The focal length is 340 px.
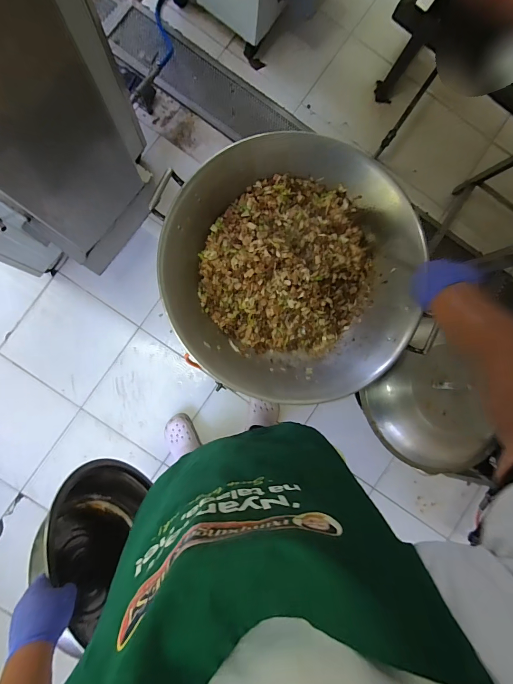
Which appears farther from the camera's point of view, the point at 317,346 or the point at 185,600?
the point at 317,346

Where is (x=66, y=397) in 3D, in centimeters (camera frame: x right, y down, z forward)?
(-75.5, 22.0, 133.6)

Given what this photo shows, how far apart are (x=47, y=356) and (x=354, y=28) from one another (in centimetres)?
181.8

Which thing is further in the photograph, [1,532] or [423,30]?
[1,532]

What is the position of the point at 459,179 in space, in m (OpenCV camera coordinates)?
(0.917, -0.734, 1.520)

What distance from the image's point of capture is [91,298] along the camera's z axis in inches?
53.15

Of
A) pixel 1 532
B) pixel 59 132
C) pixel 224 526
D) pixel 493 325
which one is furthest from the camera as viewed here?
pixel 1 532

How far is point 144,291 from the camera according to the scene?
1339 mm

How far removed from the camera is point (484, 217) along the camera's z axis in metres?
1.43

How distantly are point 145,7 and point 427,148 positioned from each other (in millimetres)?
1322

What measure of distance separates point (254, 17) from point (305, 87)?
1.004 ft

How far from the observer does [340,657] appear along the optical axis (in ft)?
0.63

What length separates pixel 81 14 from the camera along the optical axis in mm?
742

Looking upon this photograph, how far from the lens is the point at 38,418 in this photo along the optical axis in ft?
4.34

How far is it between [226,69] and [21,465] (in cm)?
181.3

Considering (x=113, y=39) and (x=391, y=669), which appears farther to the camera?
(x=113, y=39)

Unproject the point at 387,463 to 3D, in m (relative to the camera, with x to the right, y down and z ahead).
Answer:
(0.562, 0.523, 1.442)

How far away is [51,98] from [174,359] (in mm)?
888

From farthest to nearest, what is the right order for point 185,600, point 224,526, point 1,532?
1. point 1,532
2. point 224,526
3. point 185,600

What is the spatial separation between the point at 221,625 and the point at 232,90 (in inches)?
68.26

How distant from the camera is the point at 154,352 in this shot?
54.03 inches

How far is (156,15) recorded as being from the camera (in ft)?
4.55

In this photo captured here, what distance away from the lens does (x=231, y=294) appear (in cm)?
90.5
